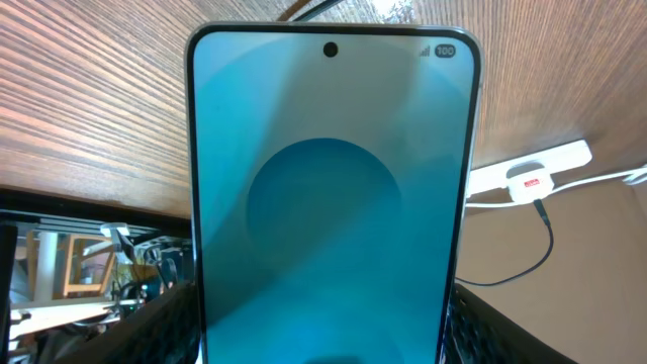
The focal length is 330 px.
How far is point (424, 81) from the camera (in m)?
0.068
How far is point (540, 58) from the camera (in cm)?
23.7
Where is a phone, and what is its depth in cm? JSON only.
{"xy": [334, 106], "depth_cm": 7.0}
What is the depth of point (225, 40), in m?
0.066
